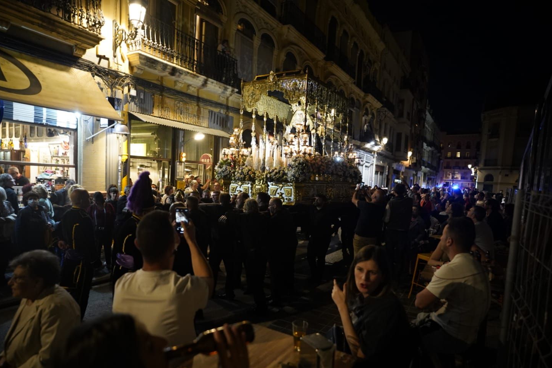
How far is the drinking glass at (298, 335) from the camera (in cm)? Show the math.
Edges: (297, 319), (297, 351)
True size ~ 23.7 cm
Size in the image = 351 - 319 = 32 px
Focal length ~ 320 px
Distance = focal length * true size / size in the image = 320 * 23.7 / 32 = 237.0 cm
